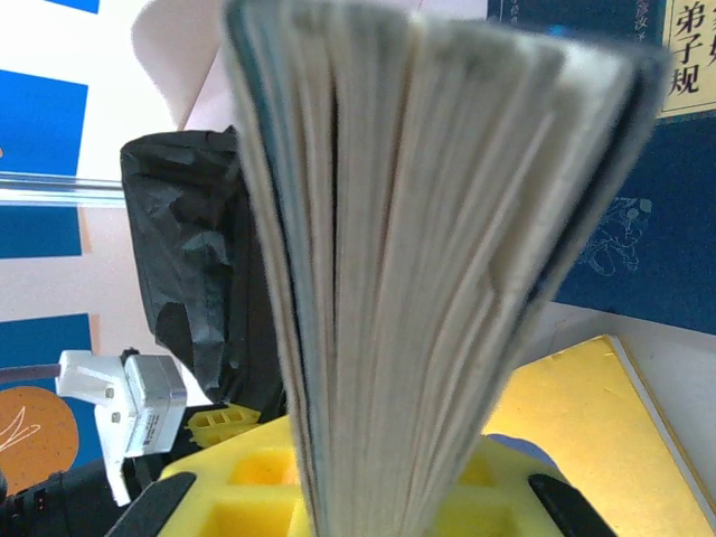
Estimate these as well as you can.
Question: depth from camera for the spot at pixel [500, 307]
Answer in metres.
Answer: Roughly 0.051 m.

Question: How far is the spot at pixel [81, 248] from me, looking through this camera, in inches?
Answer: That's 31.0 in.

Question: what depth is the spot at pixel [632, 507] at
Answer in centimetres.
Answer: I'd say 18.0 cm.

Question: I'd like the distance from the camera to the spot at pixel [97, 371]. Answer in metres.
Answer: About 0.239 m.

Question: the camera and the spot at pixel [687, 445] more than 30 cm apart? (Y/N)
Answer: N

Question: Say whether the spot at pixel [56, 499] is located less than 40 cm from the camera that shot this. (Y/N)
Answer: Y

